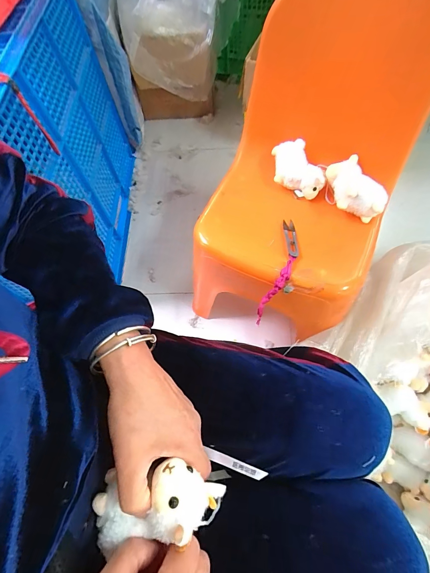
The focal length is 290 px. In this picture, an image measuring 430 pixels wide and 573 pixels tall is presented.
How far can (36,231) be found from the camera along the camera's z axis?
0.296 meters

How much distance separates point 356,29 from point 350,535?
1.825 feet

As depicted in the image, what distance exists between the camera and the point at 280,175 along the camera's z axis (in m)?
0.595

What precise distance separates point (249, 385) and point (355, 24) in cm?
45.4

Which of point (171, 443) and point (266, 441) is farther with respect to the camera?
point (266, 441)

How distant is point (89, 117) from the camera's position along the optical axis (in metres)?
0.721

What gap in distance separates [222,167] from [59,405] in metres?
0.985

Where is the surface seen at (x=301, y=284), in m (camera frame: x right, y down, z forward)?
(0.147, -0.003, 0.497)

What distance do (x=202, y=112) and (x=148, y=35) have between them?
1.016 feet

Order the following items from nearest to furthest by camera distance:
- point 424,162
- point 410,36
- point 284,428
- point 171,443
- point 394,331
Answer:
point 171,443
point 284,428
point 410,36
point 394,331
point 424,162

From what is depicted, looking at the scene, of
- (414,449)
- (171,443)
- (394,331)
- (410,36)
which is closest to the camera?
(171,443)

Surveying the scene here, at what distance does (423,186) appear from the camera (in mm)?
955

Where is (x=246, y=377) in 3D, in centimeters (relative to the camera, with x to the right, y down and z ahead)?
(3.4, 9.8, 31.4)

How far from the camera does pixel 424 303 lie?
48.6 cm

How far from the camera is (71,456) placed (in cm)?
24.3

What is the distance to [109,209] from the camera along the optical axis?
883mm

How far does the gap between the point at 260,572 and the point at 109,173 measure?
911 millimetres

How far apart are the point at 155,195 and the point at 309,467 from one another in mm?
939

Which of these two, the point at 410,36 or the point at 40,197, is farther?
the point at 410,36

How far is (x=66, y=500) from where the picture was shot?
22.4cm

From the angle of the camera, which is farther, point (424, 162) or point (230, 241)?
point (424, 162)

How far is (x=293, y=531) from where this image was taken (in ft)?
0.855

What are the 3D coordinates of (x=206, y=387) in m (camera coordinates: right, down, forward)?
(-0.009, 0.109, 0.314)
